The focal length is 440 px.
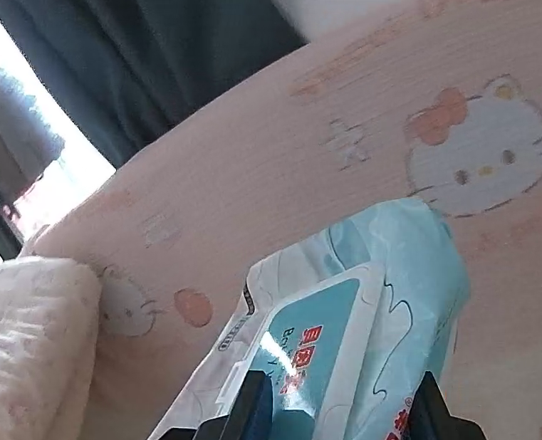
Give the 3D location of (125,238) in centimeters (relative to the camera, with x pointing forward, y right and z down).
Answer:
(64.5, -22.2, 2.5)

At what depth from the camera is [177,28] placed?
559 mm

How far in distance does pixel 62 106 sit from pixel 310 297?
63.5 centimetres

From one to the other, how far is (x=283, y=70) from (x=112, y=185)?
0.31m

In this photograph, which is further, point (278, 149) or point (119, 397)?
point (119, 397)

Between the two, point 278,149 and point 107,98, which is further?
point 107,98

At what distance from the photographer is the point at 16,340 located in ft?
1.71

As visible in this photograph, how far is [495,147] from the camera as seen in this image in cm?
43.6

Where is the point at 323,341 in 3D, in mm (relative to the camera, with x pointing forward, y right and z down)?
(130, 16, 37)

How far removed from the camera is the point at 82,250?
68.2 cm

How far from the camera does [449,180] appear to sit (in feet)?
1.52

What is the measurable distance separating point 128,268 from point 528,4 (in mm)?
650

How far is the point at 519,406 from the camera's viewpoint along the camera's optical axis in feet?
1.22

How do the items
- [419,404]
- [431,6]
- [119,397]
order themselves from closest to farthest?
[419,404] < [431,6] < [119,397]

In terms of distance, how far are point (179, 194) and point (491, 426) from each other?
479 millimetres

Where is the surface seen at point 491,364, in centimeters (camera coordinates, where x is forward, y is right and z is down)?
(44.2, 25.3, 16.5)

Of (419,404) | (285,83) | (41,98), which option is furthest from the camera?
(41,98)

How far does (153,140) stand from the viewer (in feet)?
2.20

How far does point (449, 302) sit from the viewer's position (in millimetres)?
119

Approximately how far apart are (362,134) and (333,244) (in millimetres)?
342

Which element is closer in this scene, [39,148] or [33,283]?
[33,283]

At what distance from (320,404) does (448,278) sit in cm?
5.4

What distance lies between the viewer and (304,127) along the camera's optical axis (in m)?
0.51
